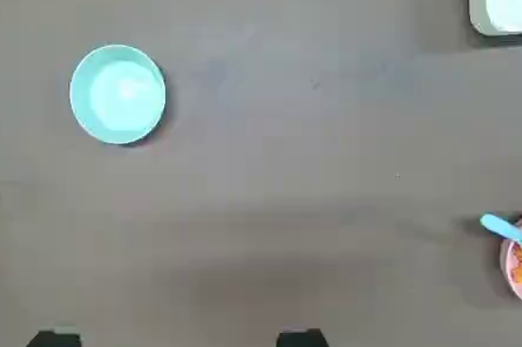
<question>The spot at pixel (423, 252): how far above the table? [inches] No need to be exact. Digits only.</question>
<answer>0</answer>
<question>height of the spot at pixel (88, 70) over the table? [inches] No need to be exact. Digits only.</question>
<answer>1</answer>
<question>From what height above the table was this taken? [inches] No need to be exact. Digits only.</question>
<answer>24</answer>
